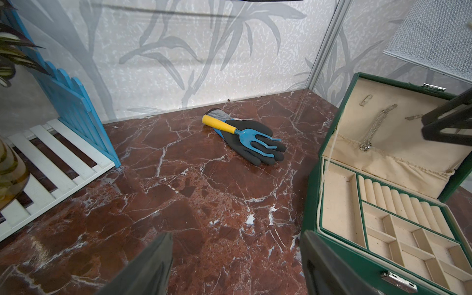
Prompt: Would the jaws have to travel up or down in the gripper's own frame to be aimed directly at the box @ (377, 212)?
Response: down

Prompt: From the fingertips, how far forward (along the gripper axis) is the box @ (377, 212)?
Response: 0.143 metres

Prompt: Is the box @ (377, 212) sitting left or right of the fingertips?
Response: right

